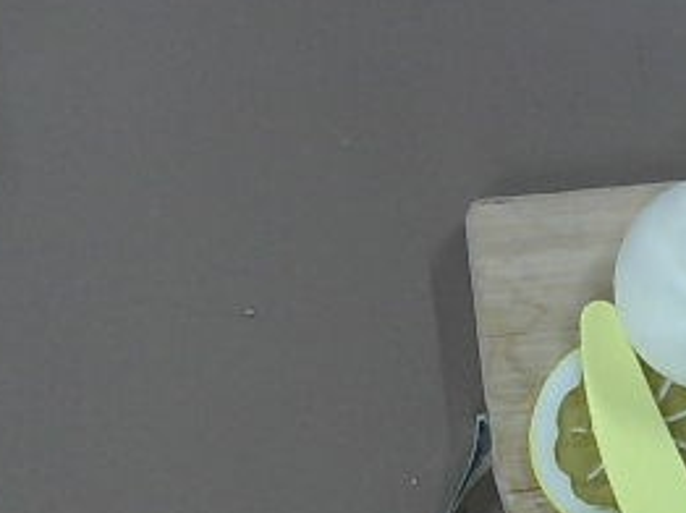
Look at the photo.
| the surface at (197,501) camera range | 35.7 cm |
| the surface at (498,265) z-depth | 34.9 cm |
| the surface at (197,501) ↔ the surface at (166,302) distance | 5.9 cm |
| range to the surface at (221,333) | 36.5 cm |
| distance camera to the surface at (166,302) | 36.7 cm |
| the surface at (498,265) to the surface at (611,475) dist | 6.8 cm |
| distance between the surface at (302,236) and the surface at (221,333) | 3.7 cm |
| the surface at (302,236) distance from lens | 36.9 cm |
